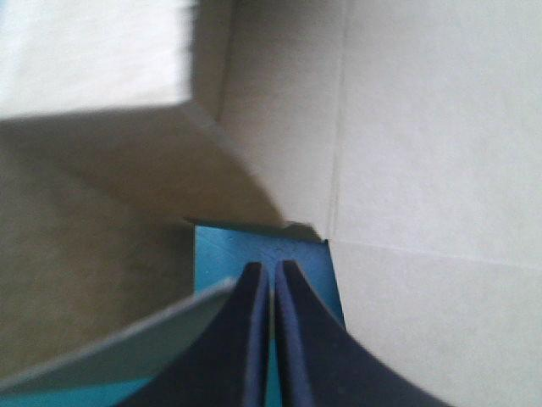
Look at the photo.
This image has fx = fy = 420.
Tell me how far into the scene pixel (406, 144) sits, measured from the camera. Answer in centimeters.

Pixel (406, 144) has a depth from the camera of 34.7 centimeters.

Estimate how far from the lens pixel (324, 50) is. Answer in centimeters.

The estimated depth of pixel (324, 50) from the camera is 37.4 centimeters.

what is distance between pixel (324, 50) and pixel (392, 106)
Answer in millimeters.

Measured in 3D, the distance from pixel (324, 50) to pixel (392, 106) is 79 millimeters.

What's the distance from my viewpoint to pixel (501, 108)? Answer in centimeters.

Pixel (501, 108) lies at roughly 33.9 centimeters from the camera.

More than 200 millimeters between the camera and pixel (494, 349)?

Yes.

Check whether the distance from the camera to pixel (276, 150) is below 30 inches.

Yes.

